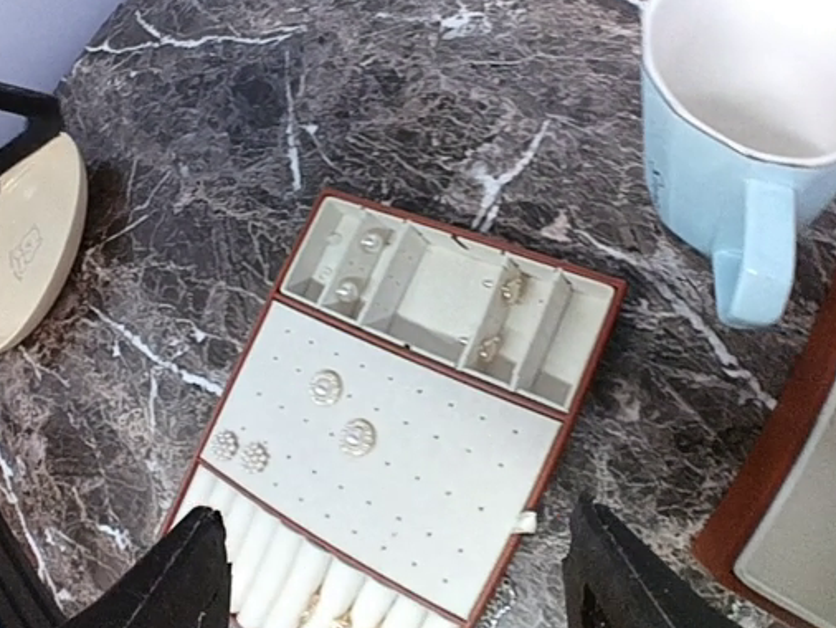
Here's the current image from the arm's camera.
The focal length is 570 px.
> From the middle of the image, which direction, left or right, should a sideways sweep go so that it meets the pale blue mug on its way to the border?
right
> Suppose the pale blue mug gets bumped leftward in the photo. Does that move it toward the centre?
yes
